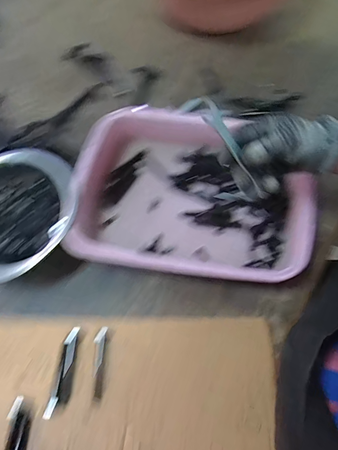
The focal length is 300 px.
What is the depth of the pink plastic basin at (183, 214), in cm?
43.3
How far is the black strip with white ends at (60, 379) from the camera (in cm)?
35.1
